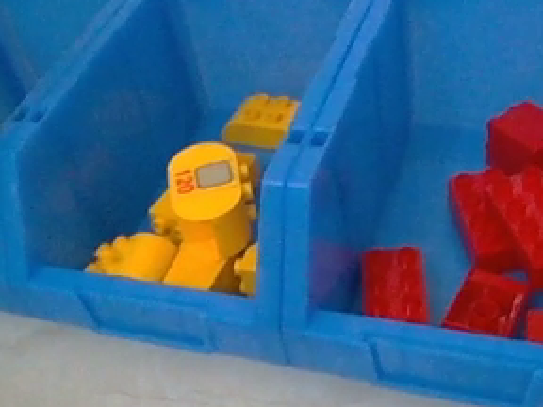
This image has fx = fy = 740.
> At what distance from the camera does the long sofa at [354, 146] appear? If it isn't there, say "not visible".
not visible
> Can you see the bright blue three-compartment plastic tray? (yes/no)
yes
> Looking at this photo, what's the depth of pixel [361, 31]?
395 millimeters
